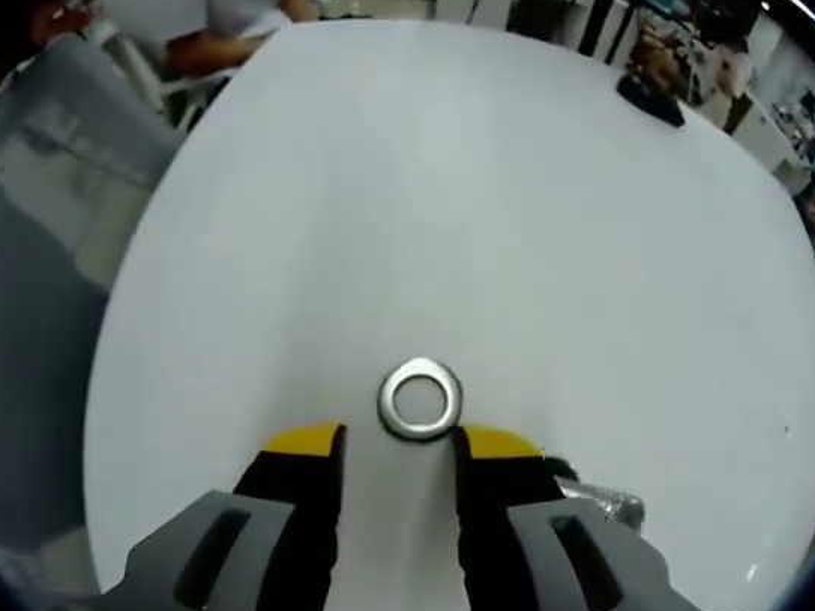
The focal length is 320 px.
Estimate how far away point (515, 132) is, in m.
0.194
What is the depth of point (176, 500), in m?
0.105
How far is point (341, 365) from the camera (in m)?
0.134
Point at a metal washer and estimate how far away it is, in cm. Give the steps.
Position in the image: (422, 365)
Edges: (378, 399), (461, 399)
Size in pixels = 461 - 378 = 83 px
Actual size ≈ 3.5 cm
Distance from the camera = focal length * actual size / size in pixels = 320 * 3.5 / 83 = 13.5 cm
